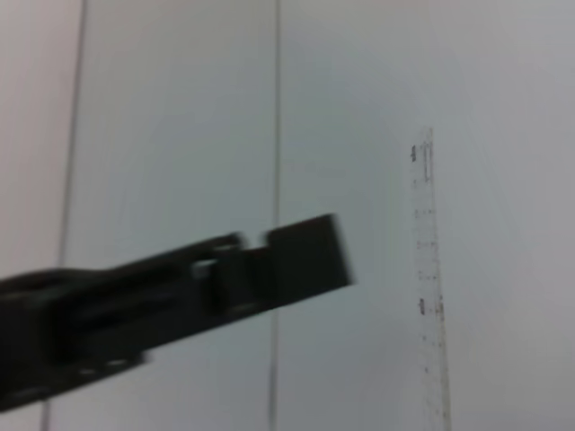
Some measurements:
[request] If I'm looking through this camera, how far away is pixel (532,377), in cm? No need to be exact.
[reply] 37
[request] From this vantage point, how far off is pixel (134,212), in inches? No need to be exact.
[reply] 26
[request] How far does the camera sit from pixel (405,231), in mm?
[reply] 442
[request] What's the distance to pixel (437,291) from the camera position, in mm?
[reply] 418
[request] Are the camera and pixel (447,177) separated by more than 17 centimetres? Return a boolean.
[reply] true
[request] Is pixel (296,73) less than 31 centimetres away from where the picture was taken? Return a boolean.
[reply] false
